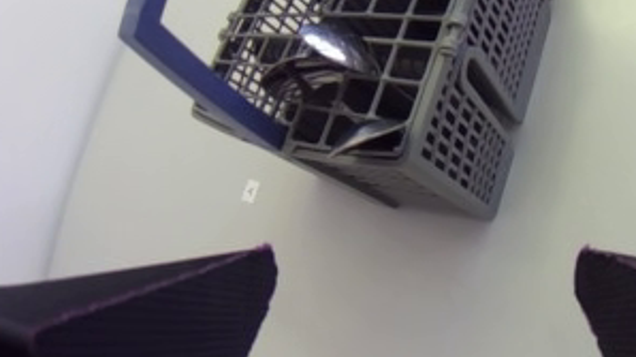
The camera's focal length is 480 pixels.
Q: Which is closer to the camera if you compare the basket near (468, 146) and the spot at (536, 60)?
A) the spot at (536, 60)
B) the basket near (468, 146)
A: B) the basket near (468, 146)
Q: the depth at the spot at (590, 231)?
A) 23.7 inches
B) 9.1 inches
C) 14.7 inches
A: B) 9.1 inches
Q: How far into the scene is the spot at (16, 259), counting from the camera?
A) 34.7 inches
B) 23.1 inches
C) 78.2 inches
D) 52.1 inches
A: B) 23.1 inches
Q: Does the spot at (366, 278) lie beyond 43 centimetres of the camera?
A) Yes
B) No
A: B) No
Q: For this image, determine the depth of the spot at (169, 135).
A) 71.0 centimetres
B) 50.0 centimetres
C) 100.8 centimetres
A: B) 50.0 centimetres
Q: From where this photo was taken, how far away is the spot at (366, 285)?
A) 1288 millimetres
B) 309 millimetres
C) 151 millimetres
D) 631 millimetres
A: B) 309 millimetres
